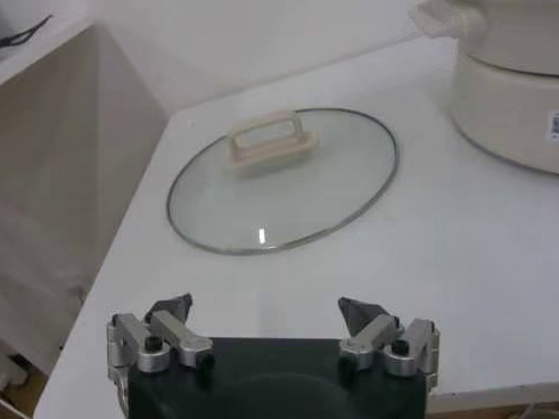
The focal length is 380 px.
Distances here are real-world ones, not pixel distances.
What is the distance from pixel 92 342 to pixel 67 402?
0.054 m

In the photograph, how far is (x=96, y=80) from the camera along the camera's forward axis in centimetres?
68.2

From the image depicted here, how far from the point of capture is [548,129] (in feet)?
0.997

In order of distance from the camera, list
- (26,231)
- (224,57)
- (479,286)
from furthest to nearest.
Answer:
(26,231), (224,57), (479,286)

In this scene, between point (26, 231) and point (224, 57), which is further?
point (26, 231)

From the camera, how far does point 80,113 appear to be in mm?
721

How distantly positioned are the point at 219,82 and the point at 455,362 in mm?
604

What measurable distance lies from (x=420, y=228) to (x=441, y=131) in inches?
6.04

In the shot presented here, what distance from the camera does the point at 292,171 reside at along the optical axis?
17.24 inches

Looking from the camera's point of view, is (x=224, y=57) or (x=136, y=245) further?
(x=224, y=57)

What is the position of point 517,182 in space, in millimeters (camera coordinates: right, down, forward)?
(205, -23, 337)

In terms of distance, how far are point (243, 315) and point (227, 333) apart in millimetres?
19

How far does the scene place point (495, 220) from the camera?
31.2cm

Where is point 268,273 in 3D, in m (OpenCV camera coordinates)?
(-0.011, 0.056, 0.329)

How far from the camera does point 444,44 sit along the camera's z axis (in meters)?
0.589

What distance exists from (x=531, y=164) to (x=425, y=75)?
24.9cm

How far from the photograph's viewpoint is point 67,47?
0.642 meters

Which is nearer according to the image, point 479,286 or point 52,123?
point 479,286

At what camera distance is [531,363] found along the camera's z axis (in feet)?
0.731

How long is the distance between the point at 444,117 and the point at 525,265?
0.735ft

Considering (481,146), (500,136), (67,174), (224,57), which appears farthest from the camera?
(67,174)

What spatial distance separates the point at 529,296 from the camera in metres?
0.256

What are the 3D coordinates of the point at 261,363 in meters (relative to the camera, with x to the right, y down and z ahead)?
(-0.007, 0.059, 0.144)
